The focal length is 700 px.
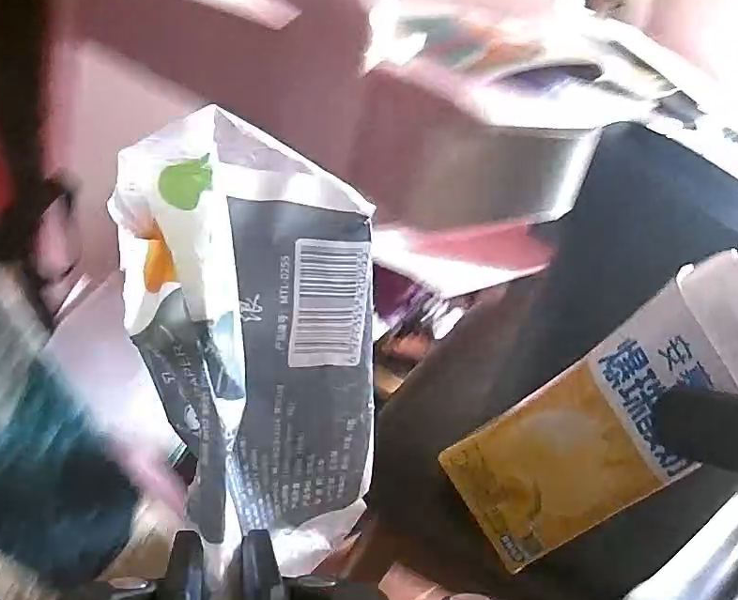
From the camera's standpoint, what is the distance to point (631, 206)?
39.3 centimetres

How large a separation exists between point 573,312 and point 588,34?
52.1 cm

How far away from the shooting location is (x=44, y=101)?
674 millimetres

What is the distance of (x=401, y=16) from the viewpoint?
1.710ft

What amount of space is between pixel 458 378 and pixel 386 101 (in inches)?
13.36

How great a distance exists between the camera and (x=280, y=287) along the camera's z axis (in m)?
0.158

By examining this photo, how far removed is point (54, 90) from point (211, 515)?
69.0 cm

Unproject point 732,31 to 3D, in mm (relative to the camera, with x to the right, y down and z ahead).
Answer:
(784, -566, 1250)

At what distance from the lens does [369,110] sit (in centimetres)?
42.7

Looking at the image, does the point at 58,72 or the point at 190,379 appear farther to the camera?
the point at 58,72

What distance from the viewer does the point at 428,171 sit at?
16.37 inches

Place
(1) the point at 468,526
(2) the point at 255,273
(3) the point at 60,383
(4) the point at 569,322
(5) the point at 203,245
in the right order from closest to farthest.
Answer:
(5) the point at 203,245 < (2) the point at 255,273 < (4) the point at 569,322 < (1) the point at 468,526 < (3) the point at 60,383

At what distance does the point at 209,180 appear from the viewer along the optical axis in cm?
12.4

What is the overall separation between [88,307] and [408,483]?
52.0 cm

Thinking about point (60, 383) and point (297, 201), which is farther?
point (60, 383)

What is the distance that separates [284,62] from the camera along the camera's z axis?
0.451 meters

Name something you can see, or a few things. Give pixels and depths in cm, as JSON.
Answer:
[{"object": "barcode", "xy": [329, 303], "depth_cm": 16.5}]

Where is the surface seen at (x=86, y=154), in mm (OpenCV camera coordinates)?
(-353, -194, 836)
